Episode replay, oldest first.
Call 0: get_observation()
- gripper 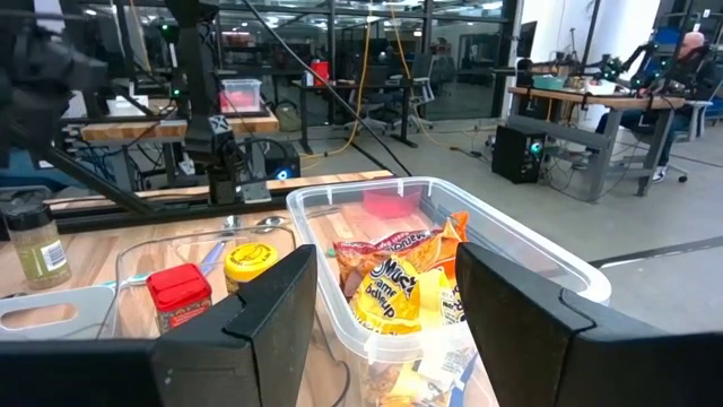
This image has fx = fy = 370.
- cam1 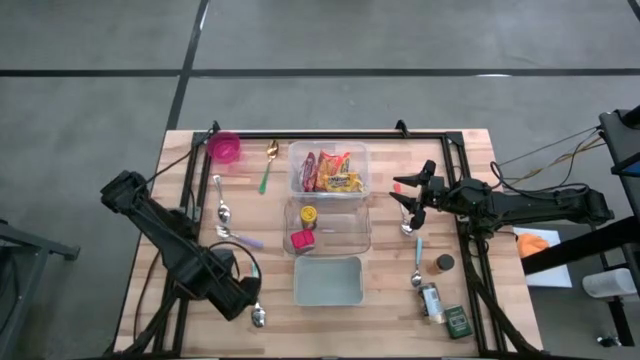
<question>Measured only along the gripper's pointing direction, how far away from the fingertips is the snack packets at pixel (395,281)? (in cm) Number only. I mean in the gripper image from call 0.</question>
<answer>14.0</answer>
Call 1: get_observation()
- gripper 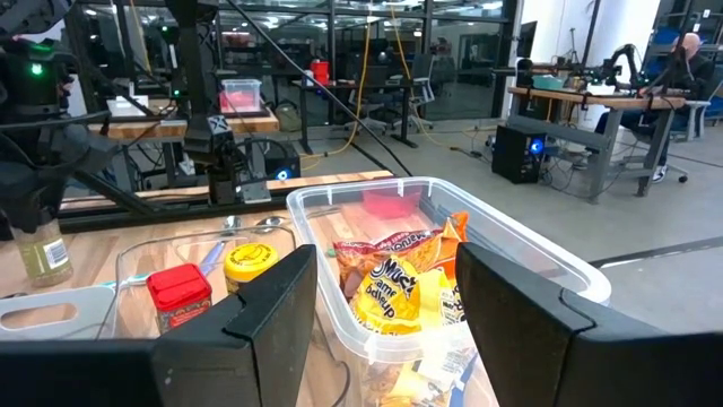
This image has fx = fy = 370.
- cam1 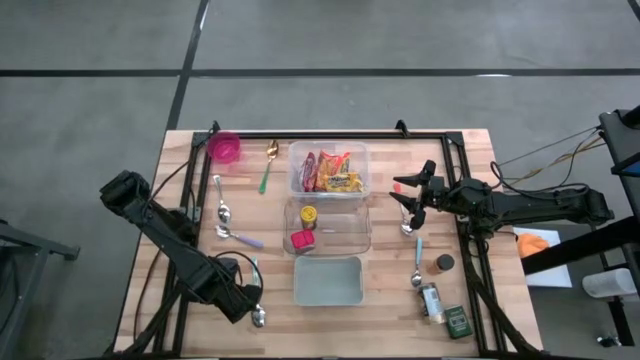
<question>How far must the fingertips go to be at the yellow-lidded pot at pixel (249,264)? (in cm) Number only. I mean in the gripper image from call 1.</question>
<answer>24.7</answer>
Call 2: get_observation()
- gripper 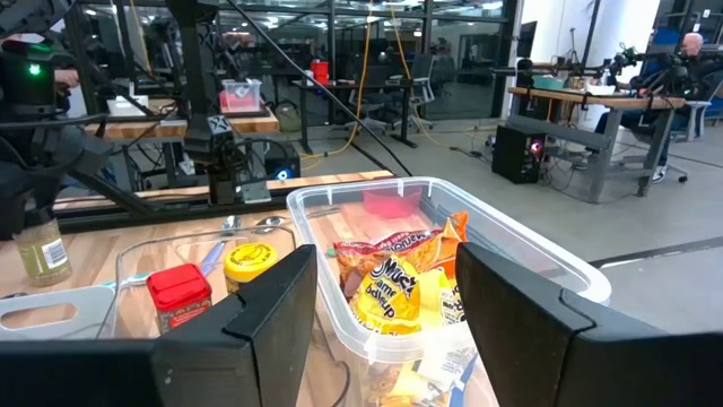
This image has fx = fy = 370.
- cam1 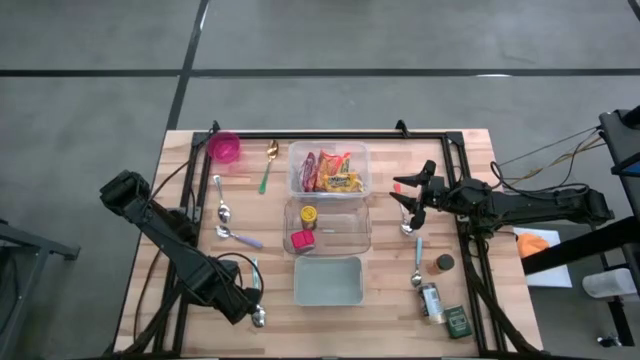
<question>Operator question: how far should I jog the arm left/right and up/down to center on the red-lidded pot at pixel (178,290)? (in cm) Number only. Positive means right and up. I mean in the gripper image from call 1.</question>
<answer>[-17.7, -13.9]</answer>
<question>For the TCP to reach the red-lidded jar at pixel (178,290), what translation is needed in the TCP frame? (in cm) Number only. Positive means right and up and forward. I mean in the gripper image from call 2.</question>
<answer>[-17.7, -13.9, 19.2]</answer>
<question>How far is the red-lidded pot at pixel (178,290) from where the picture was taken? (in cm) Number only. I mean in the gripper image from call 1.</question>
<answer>33.8</answer>
